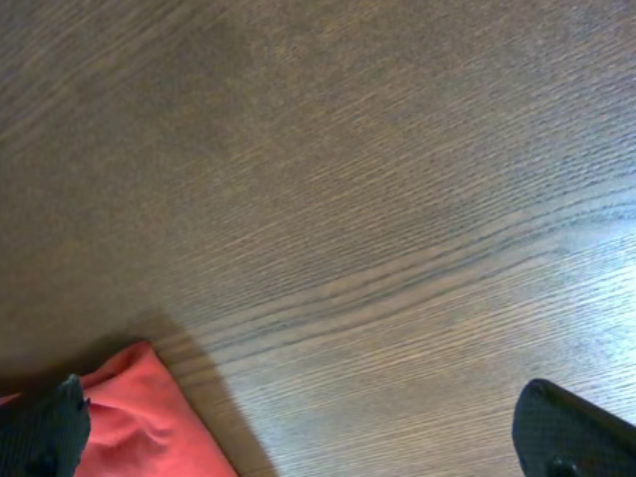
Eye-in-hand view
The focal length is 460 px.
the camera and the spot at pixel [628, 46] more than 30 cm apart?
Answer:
No
